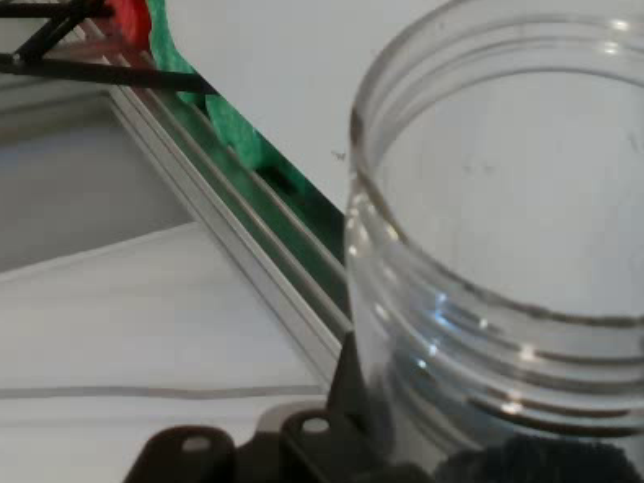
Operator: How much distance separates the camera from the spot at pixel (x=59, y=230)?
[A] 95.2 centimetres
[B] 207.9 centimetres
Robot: A
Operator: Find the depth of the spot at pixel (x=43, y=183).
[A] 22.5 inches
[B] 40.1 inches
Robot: B
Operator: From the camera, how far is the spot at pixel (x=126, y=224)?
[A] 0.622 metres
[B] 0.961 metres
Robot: B
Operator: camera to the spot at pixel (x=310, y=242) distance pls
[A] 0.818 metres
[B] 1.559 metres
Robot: A
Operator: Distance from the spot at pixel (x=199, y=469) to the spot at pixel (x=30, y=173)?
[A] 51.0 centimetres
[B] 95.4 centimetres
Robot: B
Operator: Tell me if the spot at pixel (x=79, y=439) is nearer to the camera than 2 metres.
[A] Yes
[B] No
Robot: A
